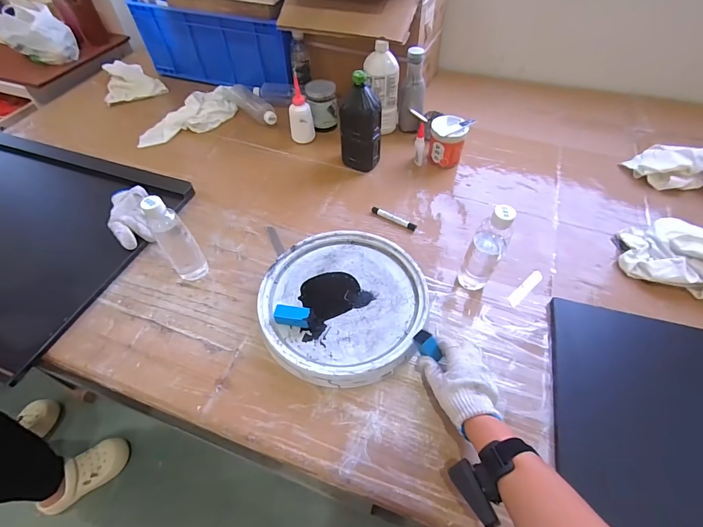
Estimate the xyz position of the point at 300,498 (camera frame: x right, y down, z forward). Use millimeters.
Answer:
(-163, 752, 1179)

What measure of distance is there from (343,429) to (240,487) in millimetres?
900

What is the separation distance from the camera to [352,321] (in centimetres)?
63.4

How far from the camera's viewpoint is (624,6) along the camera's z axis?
1142 mm

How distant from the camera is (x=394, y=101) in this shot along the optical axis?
968 millimetres

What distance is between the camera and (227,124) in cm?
108.2

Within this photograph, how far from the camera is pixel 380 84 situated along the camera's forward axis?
0.922 m

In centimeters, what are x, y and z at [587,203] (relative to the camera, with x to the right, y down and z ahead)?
(54.7, -14.0, 85.6)

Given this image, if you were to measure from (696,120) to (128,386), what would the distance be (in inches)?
64.13

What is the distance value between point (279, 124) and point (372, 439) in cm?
87.8

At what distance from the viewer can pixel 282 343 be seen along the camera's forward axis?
605mm

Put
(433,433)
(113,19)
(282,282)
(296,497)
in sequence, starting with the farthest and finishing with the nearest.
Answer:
(113,19), (296,497), (282,282), (433,433)

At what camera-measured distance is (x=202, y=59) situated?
1.174m

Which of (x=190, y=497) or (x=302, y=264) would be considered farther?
(x=190, y=497)

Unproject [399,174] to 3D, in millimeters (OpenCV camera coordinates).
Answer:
(122, -227, 941)

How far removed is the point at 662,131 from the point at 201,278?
54.11 inches

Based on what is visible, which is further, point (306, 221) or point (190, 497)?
point (190, 497)

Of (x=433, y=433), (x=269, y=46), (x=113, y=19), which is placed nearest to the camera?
(x=433, y=433)

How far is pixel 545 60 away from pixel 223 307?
1.401 metres

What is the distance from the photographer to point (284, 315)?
0.620m

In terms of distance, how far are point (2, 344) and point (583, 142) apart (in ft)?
4.656

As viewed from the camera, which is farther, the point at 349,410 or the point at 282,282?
the point at 282,282

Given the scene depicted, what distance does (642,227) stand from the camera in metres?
0.785
